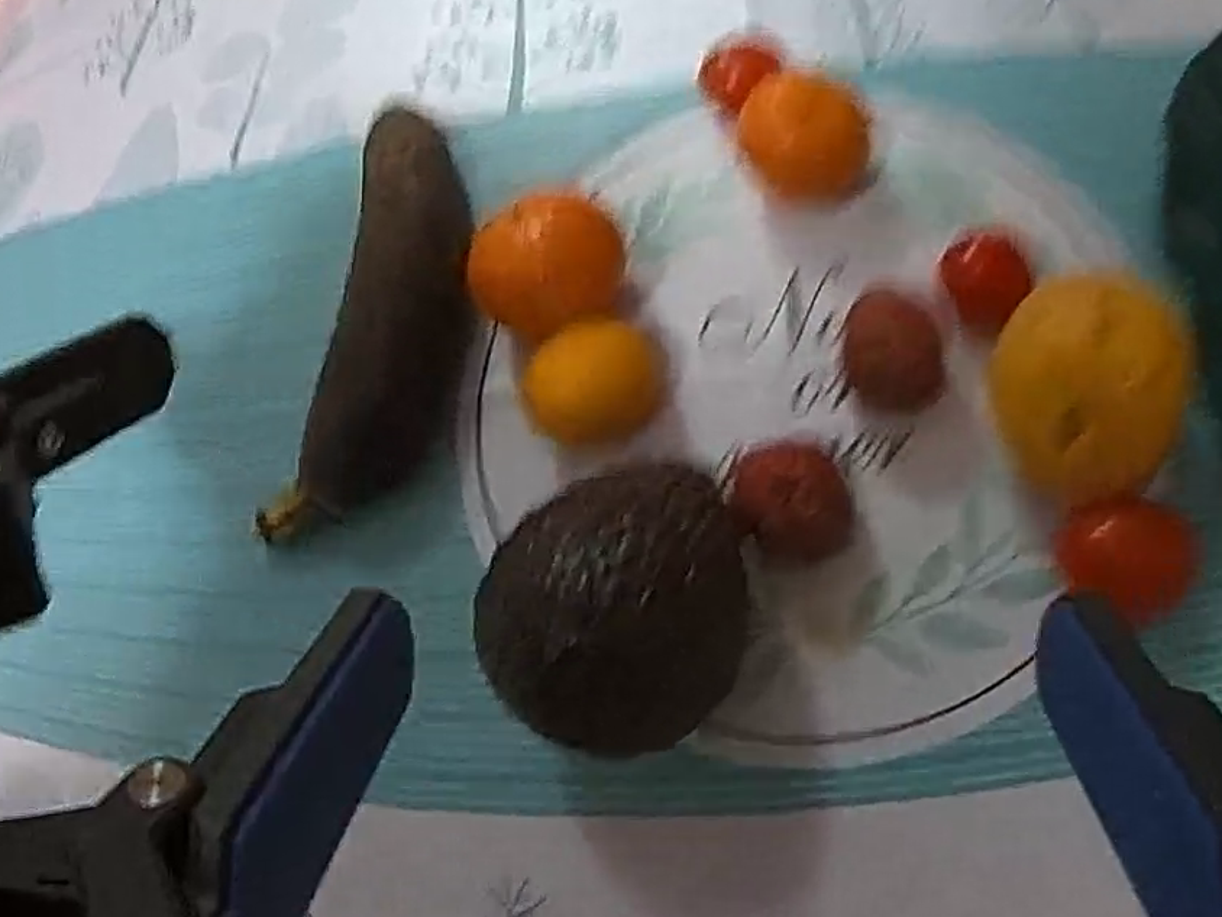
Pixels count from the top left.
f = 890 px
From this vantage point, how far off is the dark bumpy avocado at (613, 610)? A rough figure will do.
17 cm.
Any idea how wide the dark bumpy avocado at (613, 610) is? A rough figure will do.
6 cm.
